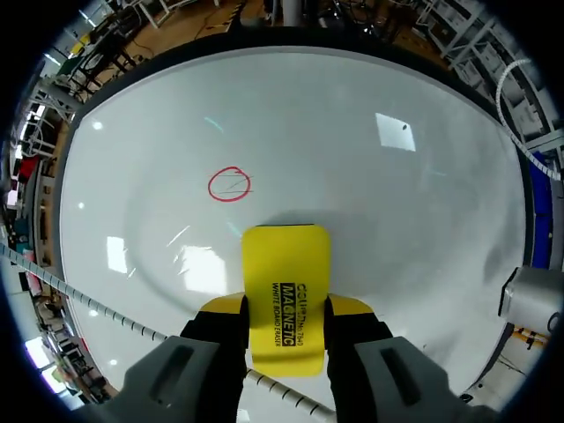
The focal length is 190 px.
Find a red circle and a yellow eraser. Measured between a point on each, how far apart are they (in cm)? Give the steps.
Red circle: pixel (230, 185), depth ≈ 12.9 cm
Yellow eraser: pixel (286, 273), depth ≈ 9.4 cm
Offset across the image ≈ 6.6 cm
Depth offset = 12.9 − 9.4 = 3.5 cm
Straight-line distance = √(offset across the image² + depth offset²) = √(6.6² + 3.5²) = 7.5 cm
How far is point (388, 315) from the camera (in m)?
0.121
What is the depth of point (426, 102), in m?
0.127
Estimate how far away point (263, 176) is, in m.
0.129
